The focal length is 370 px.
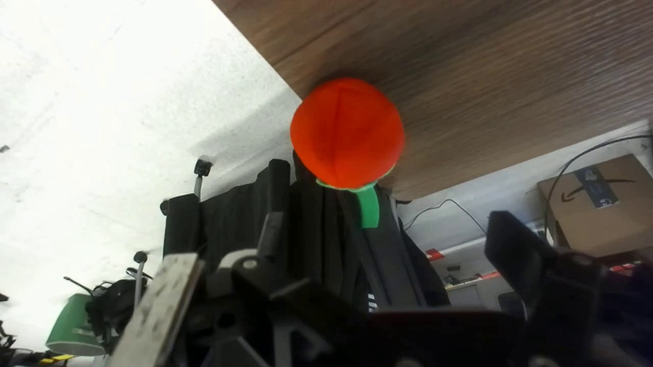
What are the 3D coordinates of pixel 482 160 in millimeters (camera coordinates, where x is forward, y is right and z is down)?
(237, 100, -15)

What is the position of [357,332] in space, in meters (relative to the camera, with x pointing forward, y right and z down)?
(0.081, 0.007, 0.032)

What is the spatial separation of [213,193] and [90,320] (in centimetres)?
128.6

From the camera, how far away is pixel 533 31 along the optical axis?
166mm

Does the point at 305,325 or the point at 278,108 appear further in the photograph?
the point at 278,108

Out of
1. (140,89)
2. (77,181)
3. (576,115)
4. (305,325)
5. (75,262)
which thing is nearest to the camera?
(305,325)

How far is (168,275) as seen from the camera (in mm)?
105

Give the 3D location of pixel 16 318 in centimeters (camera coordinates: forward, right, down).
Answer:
(256.9, -211.7, 92.9)

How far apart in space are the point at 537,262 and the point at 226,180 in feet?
4.532

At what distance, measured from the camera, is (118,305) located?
6.688 ft

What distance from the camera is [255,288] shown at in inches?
3.96

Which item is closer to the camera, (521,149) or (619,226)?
(521,149)

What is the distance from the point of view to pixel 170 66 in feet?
3.305

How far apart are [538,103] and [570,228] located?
120.1cm

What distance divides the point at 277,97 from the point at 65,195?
0.988m

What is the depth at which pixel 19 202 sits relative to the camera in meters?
1.481

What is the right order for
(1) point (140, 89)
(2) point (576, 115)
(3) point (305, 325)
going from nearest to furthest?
1. (3) point (305, 325)
2. (2) point (576, 115)
3. (1) point (140, 89)

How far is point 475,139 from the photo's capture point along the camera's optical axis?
22.1 cm

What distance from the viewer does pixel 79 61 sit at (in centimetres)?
98.6

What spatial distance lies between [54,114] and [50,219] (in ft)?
2.233

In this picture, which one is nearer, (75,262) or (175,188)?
(175,188)

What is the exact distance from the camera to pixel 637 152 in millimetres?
1162

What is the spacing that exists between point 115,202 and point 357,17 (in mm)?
1608
